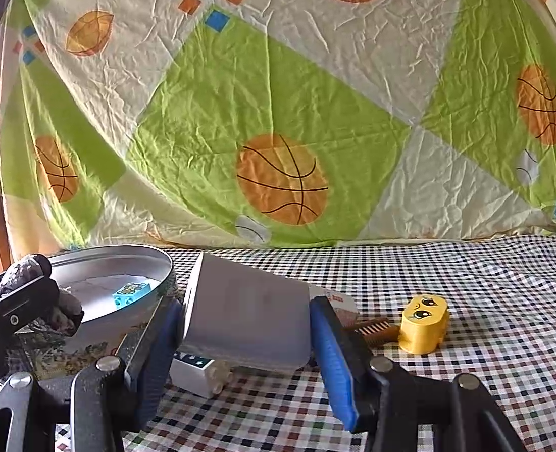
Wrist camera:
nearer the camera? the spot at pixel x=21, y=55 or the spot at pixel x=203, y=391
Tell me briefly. The spot at pixel x=203, y=391 is closer.
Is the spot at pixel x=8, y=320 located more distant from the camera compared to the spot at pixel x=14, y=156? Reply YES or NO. NO
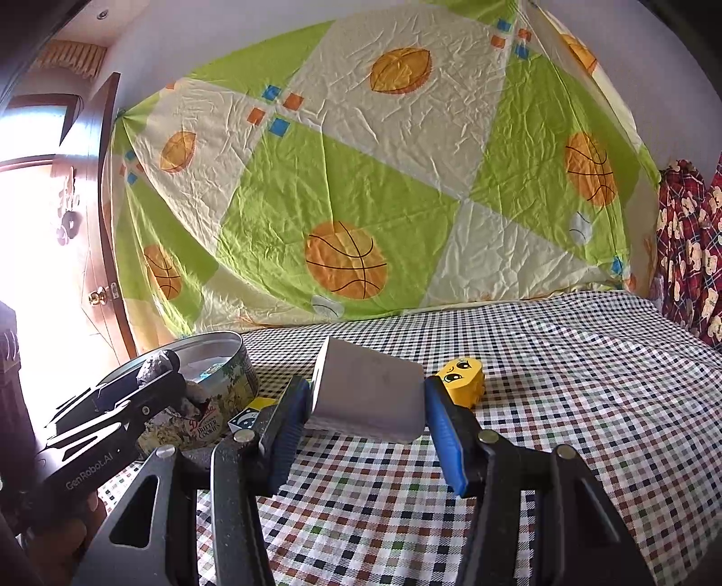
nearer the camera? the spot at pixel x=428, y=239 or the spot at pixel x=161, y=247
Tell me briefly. The spot at pixel x=428, y=239 is closer.
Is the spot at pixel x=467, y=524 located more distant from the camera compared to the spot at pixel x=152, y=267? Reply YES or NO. NO
